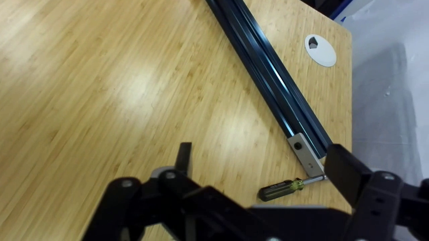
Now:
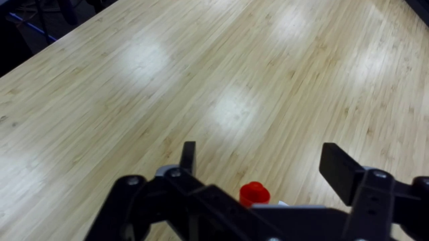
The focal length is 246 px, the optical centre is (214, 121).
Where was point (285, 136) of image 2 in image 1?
[22, 224]
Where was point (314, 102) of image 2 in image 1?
[73, 167]
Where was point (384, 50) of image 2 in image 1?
[179, 79]
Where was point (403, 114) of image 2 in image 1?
hidden
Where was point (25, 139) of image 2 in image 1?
out of view
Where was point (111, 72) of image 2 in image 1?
out of view
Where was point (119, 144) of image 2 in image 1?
out of view
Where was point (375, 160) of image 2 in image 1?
hidden
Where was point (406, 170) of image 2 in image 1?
hidden
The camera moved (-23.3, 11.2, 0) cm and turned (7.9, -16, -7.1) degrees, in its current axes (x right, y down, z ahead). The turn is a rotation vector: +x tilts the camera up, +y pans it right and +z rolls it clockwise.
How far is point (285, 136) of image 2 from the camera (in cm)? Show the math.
Same point in image 1: (22, 224)
Lens distortion: small
With the camera's turn undone = (22, 224) rotated by (-7.9, 16, 7.1) degrees = (96, 227)
Shift in x = 96 − 285 = -189 px
Pixels from centre = 96 − 214 = -118 px
Depth = (focal length × move right − pixels from centre × move ahead) / shift = (246 × (-23.3) − (-118) × 0) / (-189) = (-5731.8 − 0) / (-189) = -5731.8 / (-189) = 30.3 cm
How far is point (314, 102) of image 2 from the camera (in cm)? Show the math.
Same point in image 1: (73, 167)
Lens distortion: small
With the camera's turn undone = (73, 167) rotated by (-7.9, 16, 7.1) degrees = (145, 184)
Shift in x = 145 − 314 = -169 px
Pixels from centre = 145 − 214 = -69 px
Depth = (focal length × move right − pixels from centre × move ahead) / shift = (246 × (-23.3) − (-69) × 0) / (-169) = (-5731.8 − 0) / (-169) = -5731.8 / (-169) = 33.9 cm
